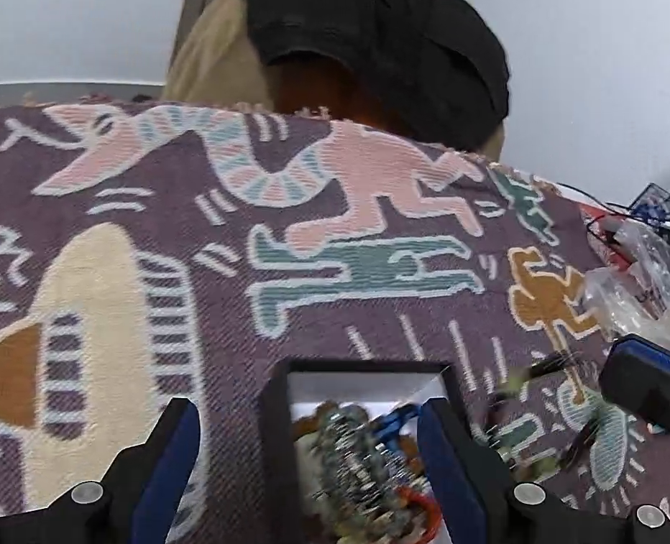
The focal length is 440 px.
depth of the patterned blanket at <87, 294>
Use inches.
about 9.6 in
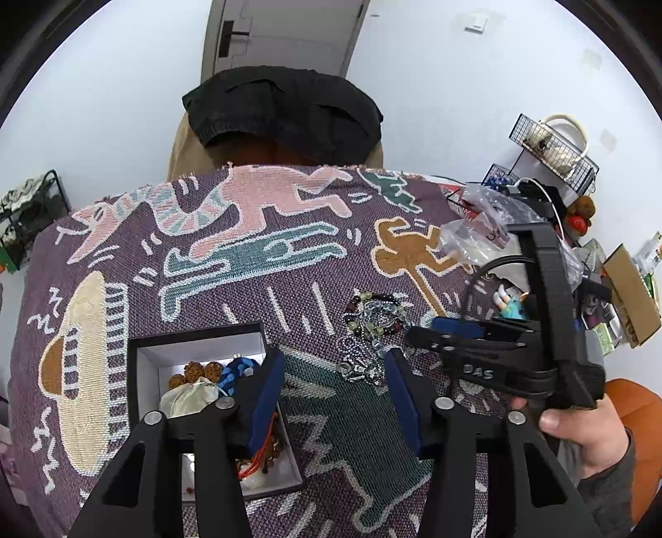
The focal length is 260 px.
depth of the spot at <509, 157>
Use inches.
about 24.6 in
